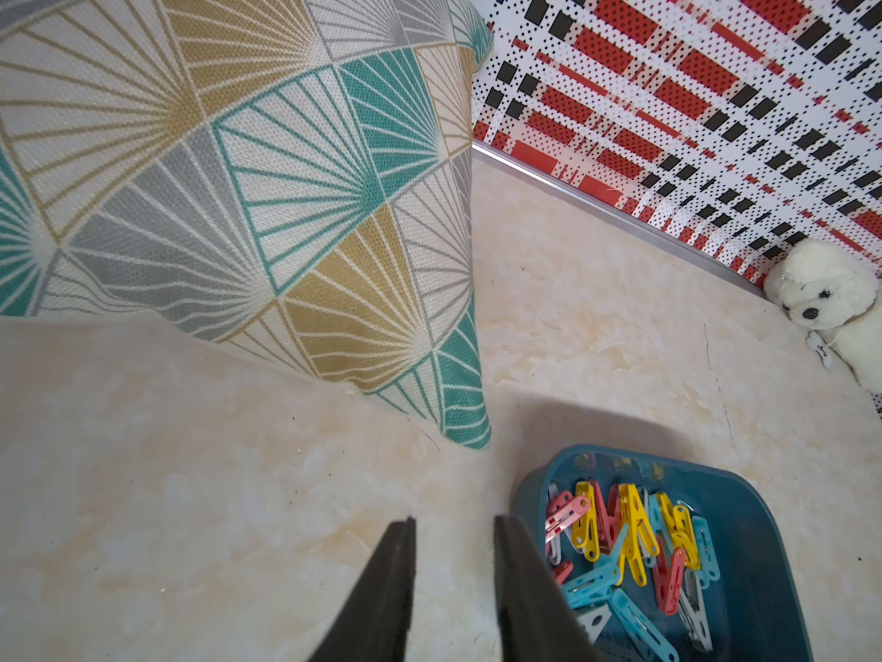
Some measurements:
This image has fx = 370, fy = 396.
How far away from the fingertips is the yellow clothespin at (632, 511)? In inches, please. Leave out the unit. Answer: 11.5
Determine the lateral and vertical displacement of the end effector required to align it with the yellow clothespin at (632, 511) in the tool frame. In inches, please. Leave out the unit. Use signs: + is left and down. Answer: [-6.1, 7.5]
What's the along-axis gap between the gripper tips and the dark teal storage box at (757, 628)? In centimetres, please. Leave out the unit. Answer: 11.3
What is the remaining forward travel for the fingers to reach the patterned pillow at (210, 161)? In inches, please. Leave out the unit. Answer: 4.3
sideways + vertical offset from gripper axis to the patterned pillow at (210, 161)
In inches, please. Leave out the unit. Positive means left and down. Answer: [4.1, -3.0]
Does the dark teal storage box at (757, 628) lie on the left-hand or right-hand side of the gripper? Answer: right
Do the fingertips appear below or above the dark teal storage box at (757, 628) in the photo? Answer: above
